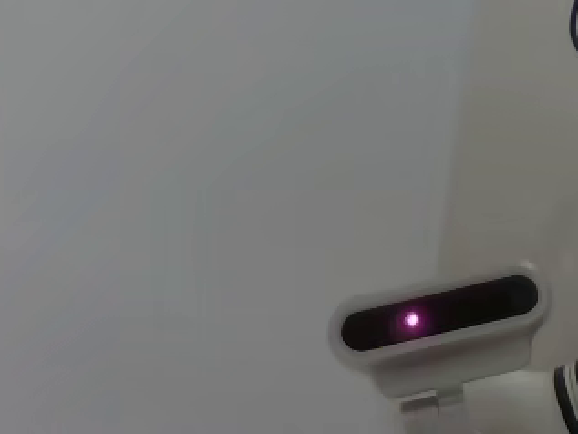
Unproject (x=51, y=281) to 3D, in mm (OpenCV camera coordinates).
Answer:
(-188, 52, 894)

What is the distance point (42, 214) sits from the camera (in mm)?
898

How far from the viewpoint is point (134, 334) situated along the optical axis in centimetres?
88.8

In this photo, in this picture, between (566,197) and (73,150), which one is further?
(566,197)

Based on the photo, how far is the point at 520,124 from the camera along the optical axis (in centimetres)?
178.4

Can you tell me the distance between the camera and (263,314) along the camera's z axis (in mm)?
885

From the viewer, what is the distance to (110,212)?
896mm

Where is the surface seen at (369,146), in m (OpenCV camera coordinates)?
(0.064, -0.056, 0.894)

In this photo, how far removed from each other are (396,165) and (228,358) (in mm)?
205

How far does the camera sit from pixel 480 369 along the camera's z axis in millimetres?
488

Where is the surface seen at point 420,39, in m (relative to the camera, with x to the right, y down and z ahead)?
(0.106, -0.143, 0.900)

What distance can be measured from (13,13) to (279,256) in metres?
0.285

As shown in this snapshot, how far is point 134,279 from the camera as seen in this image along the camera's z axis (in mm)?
891

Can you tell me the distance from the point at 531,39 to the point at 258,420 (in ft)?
3.607

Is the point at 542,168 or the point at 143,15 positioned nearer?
the point at 143,15

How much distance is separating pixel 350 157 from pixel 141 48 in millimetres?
189

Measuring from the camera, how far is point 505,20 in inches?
71.03

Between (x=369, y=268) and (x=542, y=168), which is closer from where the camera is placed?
(x=369, y=268)

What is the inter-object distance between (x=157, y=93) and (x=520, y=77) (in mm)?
1016

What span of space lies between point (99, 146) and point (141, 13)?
112 millimetres

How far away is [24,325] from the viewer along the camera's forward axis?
2.926 ft
